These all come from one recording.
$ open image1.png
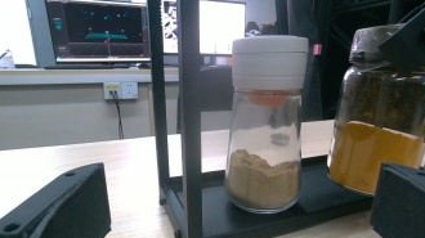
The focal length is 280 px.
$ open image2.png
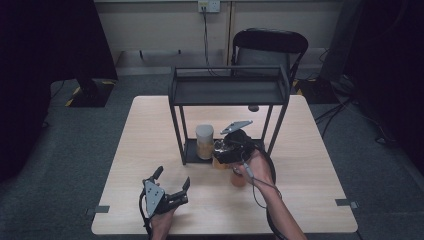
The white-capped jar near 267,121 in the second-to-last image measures 6.6 cm across.
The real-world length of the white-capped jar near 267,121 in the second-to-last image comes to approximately 15.5 cm.
